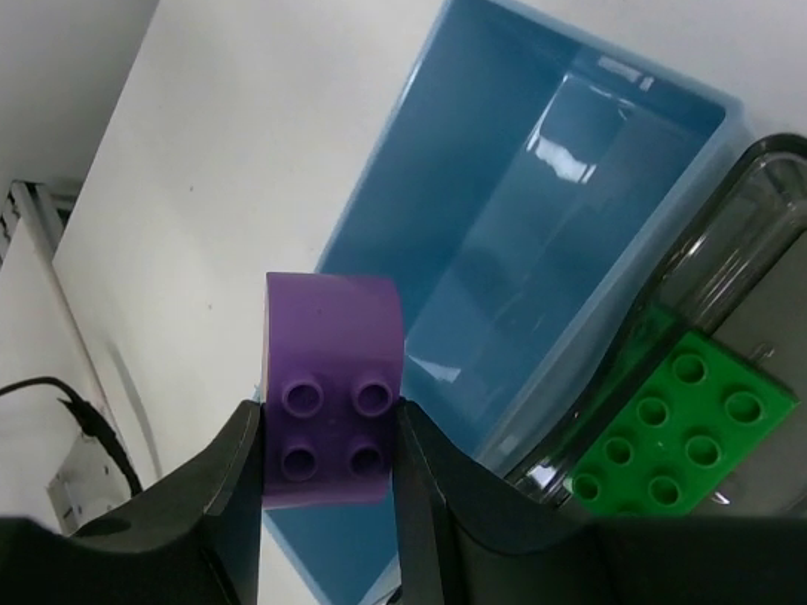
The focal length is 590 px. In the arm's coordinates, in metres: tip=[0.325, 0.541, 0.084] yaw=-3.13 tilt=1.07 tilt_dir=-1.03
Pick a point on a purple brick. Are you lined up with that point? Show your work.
Purple brick: at (333, 360)
Where the gripper would land if lowered vertically: (496, 385)
Error right in the picture ≈ 0.012 m (measured in the arm's xy plane; from this camera angle, the point appears left of the landing spot)
Error up in the picture ≈ 0.014 m
Picture right, in the arm's axes = (cos(yaw), sin(yaw)) = (cos(-3.13), sin(-3.13)) = (-1.000, -0.012)
Picture up, in the arm's axes = (-sin(yaw), cos(yaw)) = (0.012, -1.000)
Move = error right × picture right + error up × picture up = 0.012 × (-1.000, -0.012) + 0.014 × (0.012, -1.000) = (-0.012, -0.014) m
Goal = tip + move = (0.325, 0.541) + (-0.012, -0.014) = (0.313, 0.527) m
Distance to move = √((-0.012)² + (-0.014)²) = 0.018 m
Lined up (within 0.02 m)? 0.018 < 0.02, so yes
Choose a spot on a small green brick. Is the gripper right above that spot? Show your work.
Small green brick: at (699, 415)
Where the gripper would land if lowered vertically: (496, 385)
Error right in the picture ≈ 0.067 m
Error up in the picture ≈ -0.004 m
Picture right, in the arm's axes = (cos(yaw), sin(yaw)) = (cos(-3.13), sin(-3.13)) = (-1.000, -0.012)
Picture up, in the arm's axes = (-sin(yaw), cos(yaw)) = (0.012, -1.000)
Move = error right × picture right + error up × picture up = 0.067 × (-1.000, -0.012) + (-0.004) × (0.012, -1.000) = (-0.067, 0.003) m
Goal = tip + move = (0.325, 0.541) + (-0.067, 0.003) = (0.258, 0.544) m
Distance to move = √((-0.067)² + 0.003²) = 0.067 m
Lined up (within 0.02 m)? 0.067 ≥ 0.02, so no
